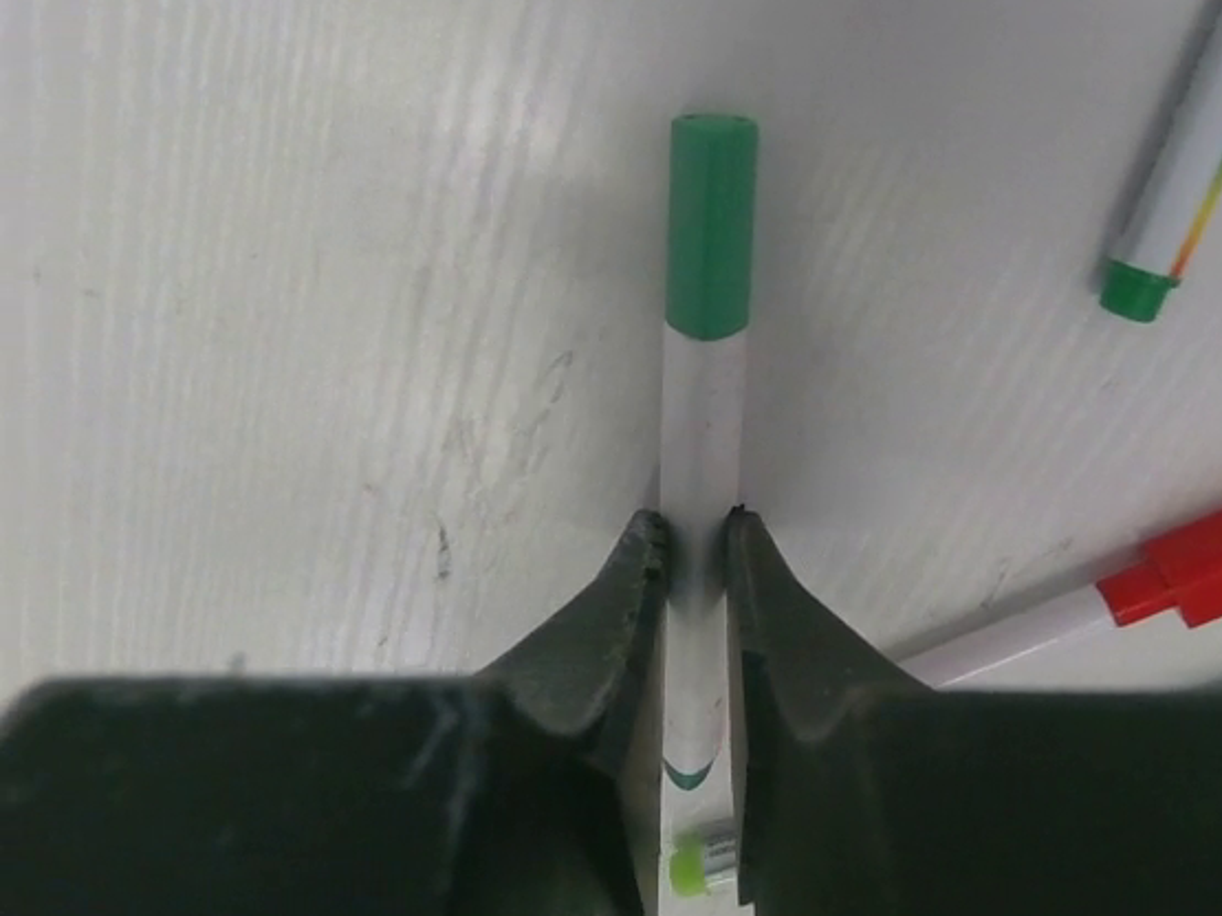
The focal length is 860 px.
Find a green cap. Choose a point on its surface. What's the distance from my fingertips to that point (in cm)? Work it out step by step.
Where the fingertips would meet: pixel (699, 528), depth ≈ 14.9 cm
Green cap: pixel (712, 146), depth ≈ 11.2 cm
Forward = object depth − fingertip depth = 11.2 − 14.9 = -3.7 cm
Right of the fingertips ≈ 0.2 cm
Down from the fingertips ≈ -5.4 cm
Distance = √(forward² + right² + down²) = √((-3.7)² + 0.2² + (-5.4)²) = 6.5 cm
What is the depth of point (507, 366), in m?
0.137
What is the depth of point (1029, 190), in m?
0.125
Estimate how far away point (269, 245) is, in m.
0.128
